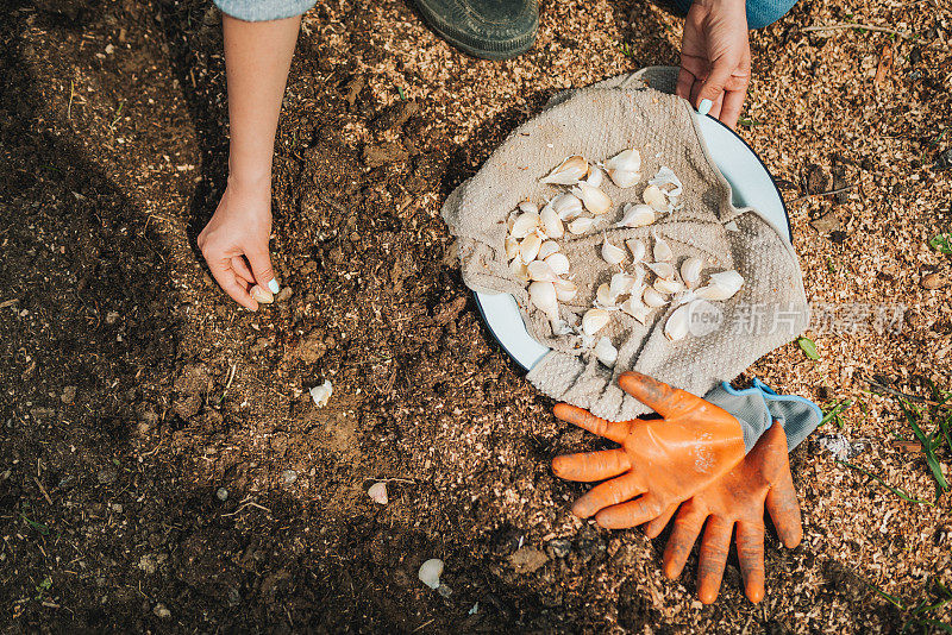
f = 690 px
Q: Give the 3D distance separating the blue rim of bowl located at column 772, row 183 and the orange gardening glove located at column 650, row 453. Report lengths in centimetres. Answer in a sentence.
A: The distance separating the blue rim of bowl located at column 772, row 183 and the orange gardening glove located at column 650, row 453 is roughly 29.5 centimeters.
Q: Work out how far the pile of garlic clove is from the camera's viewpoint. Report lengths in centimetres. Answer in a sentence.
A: From the lens, the pile of garlic clove is about 67.6 centimeters away.
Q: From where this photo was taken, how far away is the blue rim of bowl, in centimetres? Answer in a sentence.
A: The camera is separated from the blue rim of bowl by 69.1 centimeters.
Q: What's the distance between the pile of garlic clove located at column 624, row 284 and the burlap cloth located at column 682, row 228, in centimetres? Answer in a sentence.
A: The direct distance between the pile of garlic clove located at column 624, row 284 and the burlap cloth located at column 682, row 228 works out to 8.4 centimeters.
